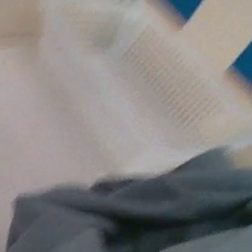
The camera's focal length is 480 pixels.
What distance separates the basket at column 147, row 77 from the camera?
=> approx. 35.6 inches
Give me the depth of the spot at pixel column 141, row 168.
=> approx. 25.6 inches
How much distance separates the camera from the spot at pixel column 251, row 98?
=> approx. 32.5 inches
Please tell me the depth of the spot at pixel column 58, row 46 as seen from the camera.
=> approx. 28.9 inches
